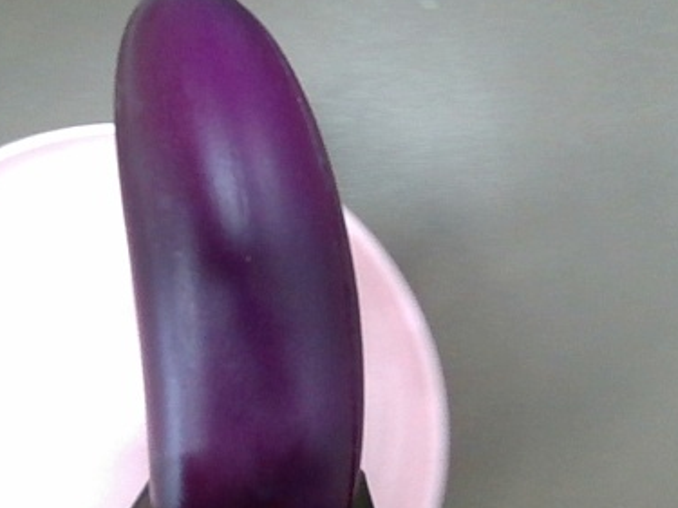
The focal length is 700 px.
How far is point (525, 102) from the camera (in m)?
0.240
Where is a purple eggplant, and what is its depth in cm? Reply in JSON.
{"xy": [241, 252], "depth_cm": 10.2}
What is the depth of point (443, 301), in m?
0.243
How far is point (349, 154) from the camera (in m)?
0.241
